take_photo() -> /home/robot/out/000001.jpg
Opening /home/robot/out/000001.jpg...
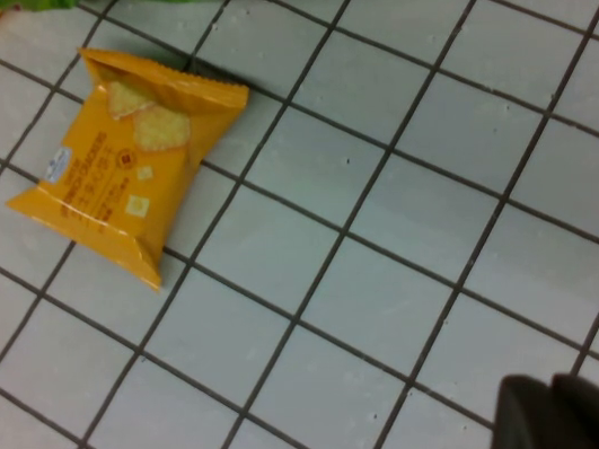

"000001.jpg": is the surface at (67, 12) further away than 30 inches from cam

No.

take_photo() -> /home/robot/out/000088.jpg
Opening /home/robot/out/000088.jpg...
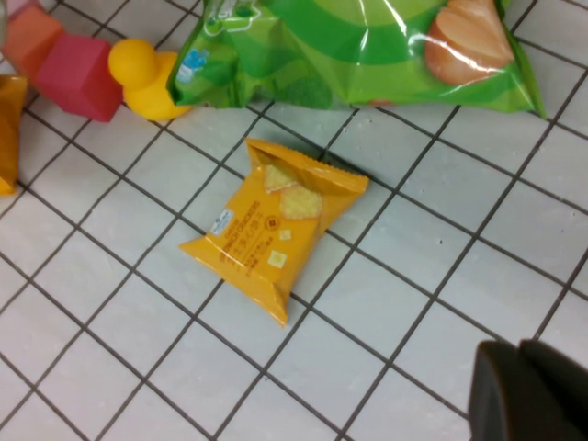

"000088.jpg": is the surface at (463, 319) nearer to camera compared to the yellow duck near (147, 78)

Yes.

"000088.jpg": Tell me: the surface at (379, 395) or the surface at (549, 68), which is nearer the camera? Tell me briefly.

The surface at (379, 395) is the nearer one.

